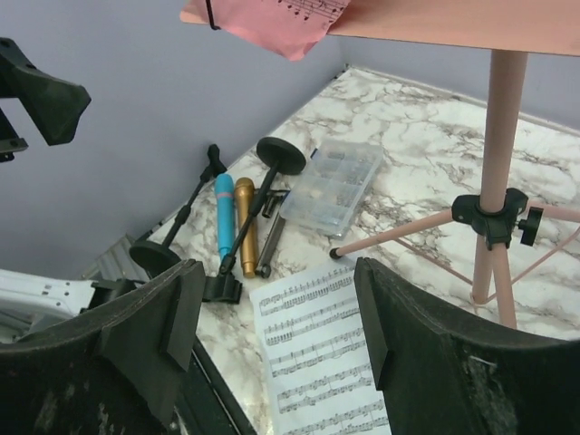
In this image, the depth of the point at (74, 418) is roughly 6.5cm.
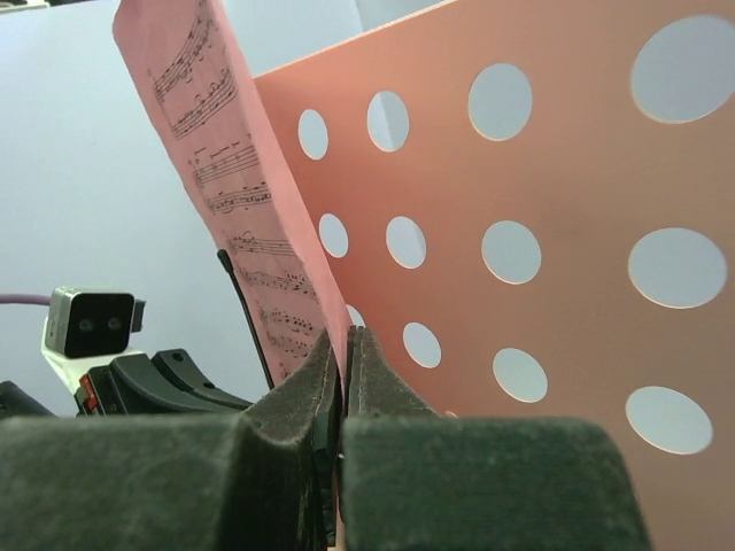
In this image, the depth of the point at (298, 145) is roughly 18.9cm.
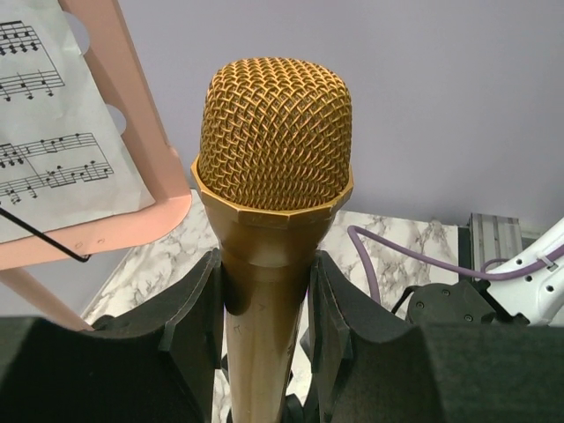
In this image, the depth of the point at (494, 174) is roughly 66.8cm.
